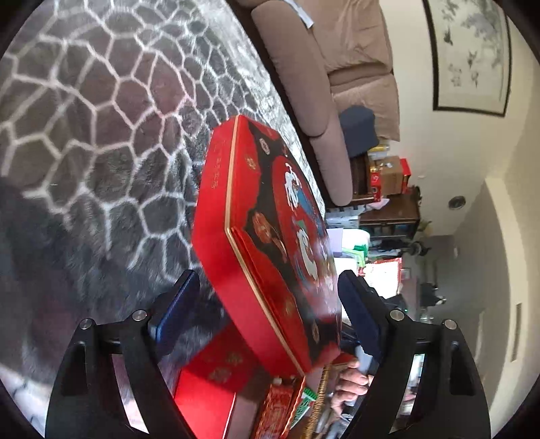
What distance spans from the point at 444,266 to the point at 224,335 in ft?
12.591

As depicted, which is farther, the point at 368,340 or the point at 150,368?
the point at 368,340

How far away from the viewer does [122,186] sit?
9.9cm

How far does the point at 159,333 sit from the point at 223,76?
0.745 feet

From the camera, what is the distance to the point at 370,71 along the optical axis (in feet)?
3.184

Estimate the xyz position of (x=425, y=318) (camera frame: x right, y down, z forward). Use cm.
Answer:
(151.9, 96.8, 141.5)

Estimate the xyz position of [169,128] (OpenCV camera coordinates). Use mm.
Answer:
(-71, -64, 128)

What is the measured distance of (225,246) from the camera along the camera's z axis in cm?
9.2

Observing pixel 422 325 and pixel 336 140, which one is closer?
pixel 422 325

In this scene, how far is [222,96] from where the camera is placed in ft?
0.593

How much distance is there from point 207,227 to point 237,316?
0.050 metres

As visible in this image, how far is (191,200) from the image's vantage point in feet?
0.488

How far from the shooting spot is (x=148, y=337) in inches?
2.52

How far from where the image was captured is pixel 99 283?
0.081 m

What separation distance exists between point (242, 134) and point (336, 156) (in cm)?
100.6

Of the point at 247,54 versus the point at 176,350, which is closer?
the point at 176,350

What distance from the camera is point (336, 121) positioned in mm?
1023

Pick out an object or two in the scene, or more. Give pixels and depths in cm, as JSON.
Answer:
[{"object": "red container", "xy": [209, 381], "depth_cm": 11.1}, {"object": "red octagonal lid", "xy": [266, 243], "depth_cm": 11.0}, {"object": "beige sofa", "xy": [324, 84], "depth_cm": 78.6}]
